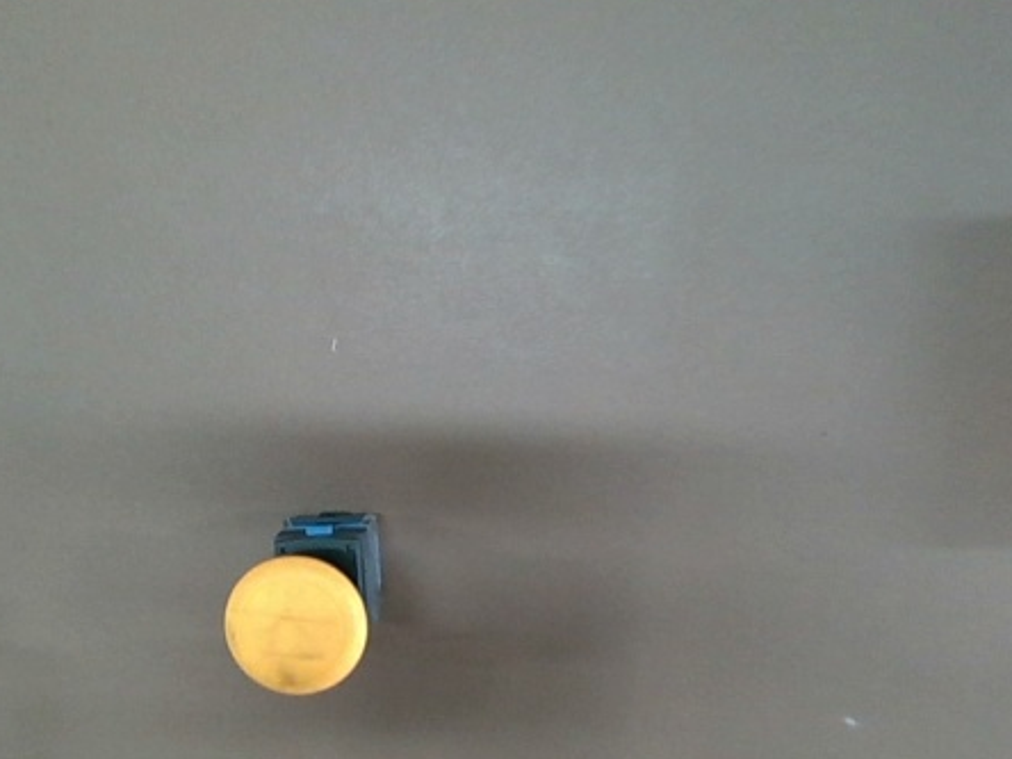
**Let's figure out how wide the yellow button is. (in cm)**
3.8

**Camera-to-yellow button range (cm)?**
23.6

